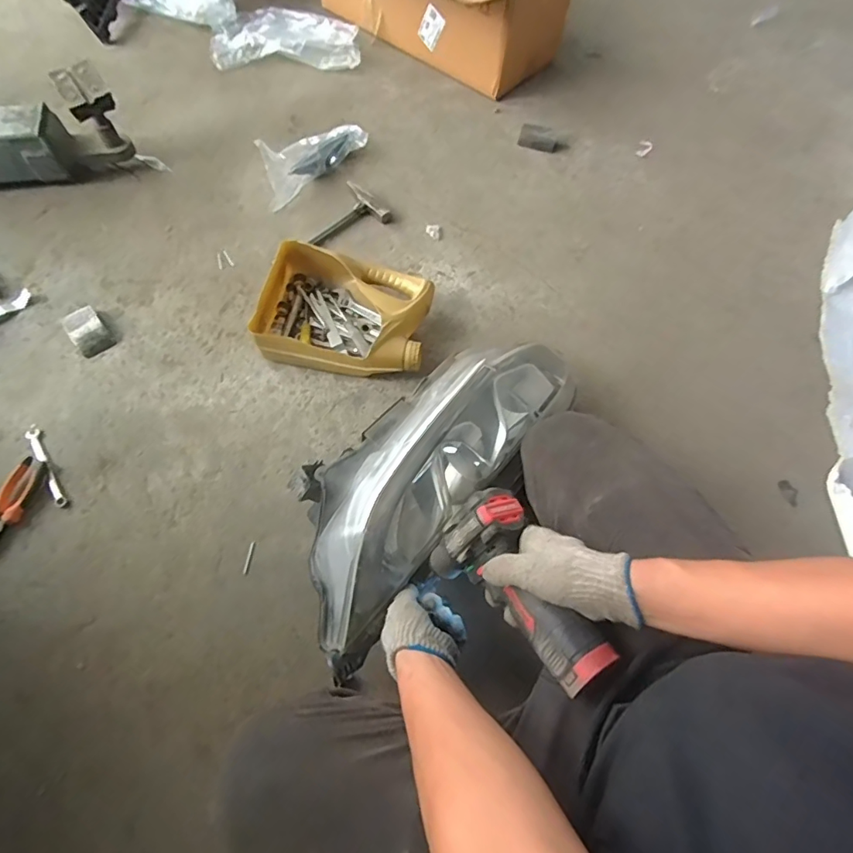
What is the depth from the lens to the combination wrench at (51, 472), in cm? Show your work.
Opposite edges: (30, 427), (66, 508)
True size across the view ~ 14.1 cm
Size in pixels = sqrt((66 - 30)**2 + (508 - 427)**2) = 89 px
Focal length ~ 490 px
Depth = focal length * true size / size in pixels = 490 * 14.1 / 89 = 77.6 cm
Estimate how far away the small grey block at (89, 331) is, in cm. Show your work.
Opposite edges: (74, 311), (103, 352)
True size across the view ~ 9.1 cm
Size in pixels = sqrt((103 - 74)**2 + (352 - 311)**2) = 50 px
Depth = focal length * true size / size in pixels = 490 * 9.1 / 50 = 89.2 cm
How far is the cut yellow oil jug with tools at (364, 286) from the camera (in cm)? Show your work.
Opposite edges: (257, 300), (421, 348)
True size across the view ~ 30.7 cm
Size in pixels = sqrt((421 - 257)**2 + (348 - 300)**2) = 171 px
Depth = focal length * true size / size in pixels = 490 * 30.7 / 171 = 88.0 cm
